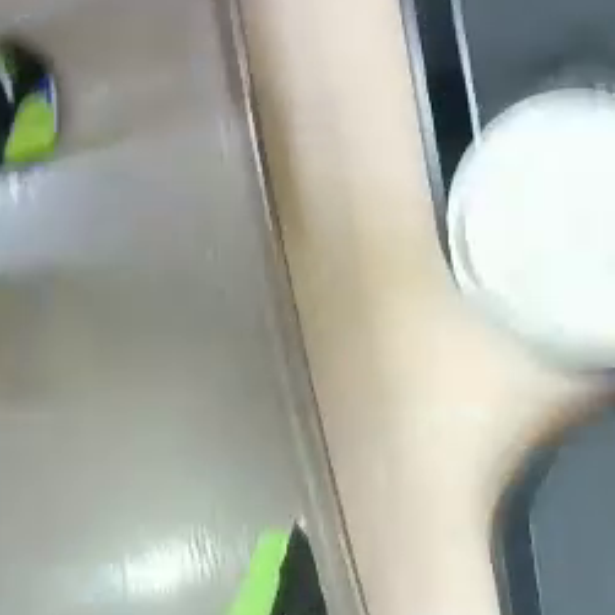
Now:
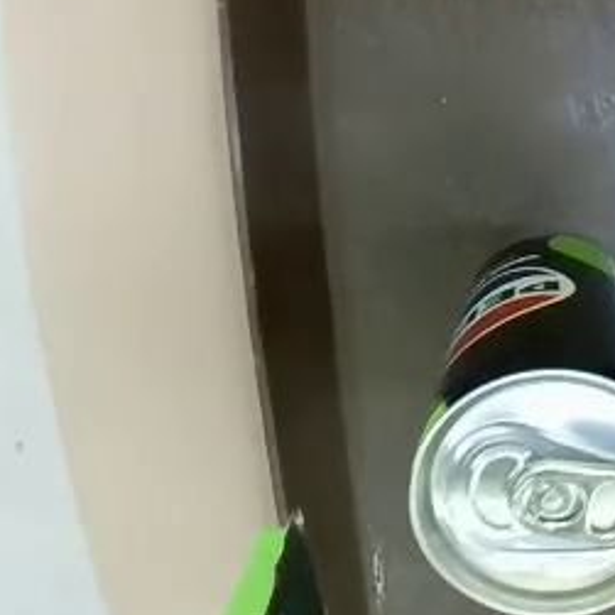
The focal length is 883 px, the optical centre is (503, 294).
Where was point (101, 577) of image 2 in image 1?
out of view
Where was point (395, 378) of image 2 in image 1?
out of view
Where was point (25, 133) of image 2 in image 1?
out of view
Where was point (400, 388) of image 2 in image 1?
out of view
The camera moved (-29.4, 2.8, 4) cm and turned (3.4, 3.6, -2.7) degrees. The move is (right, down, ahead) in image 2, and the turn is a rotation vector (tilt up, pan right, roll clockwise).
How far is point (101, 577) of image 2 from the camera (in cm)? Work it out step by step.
Match in image 1: out of view, so can't triangulate
Depth by eye ≈ 30.9 cm
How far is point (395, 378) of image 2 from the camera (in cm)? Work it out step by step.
Match in image 1: out of view, so can't triangulate
Depth by eye ≈ 27.8 cm
